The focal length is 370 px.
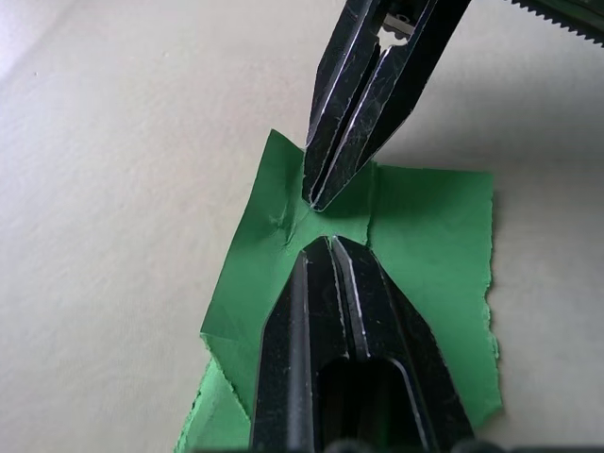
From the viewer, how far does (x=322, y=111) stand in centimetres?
11.6

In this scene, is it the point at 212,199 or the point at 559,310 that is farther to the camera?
the point at 212,199

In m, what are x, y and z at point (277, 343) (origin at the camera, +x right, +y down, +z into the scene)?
(-0.004, 0.019, 0.061)

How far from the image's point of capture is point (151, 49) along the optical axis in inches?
7.66

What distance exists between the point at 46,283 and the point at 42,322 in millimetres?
13

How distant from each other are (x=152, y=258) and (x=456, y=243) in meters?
0.095

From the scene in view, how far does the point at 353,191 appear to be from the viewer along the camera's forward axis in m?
0.126

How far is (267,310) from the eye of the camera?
101mm

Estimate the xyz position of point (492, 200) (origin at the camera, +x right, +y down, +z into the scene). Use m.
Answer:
(0.064, -0.008, 0.124)

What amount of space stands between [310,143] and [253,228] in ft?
0.108

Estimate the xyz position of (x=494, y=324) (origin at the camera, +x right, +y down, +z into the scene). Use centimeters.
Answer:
(5.3, 2.7, 10.2)

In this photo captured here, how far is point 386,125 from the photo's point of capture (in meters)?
0.106

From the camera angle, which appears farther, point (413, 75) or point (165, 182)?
point (165, 182)

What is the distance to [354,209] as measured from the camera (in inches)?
4.79

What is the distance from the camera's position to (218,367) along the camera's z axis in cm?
9.4

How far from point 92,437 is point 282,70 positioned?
0.160 m

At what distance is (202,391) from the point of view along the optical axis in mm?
92

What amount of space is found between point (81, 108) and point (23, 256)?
3.10 inches

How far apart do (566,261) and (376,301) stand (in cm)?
8.4

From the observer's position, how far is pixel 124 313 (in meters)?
0.107

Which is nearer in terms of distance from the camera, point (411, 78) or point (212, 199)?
point (411, 78)
